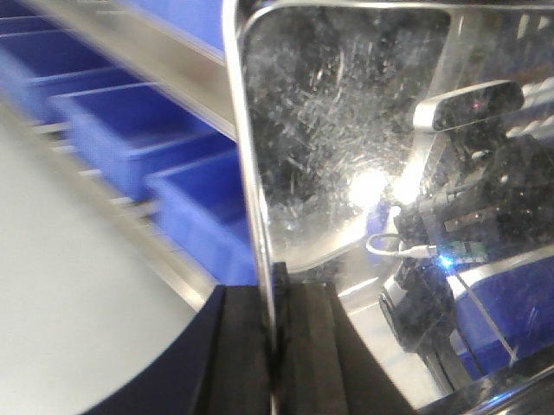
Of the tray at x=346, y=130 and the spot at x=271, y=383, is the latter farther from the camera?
No.
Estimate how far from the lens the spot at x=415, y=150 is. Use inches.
6.4in.
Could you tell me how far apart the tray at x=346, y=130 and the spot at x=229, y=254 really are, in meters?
0.818m.
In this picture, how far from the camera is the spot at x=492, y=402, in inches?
8.7in.
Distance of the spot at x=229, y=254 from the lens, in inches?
37.2in.
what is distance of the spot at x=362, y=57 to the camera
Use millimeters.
147mm.
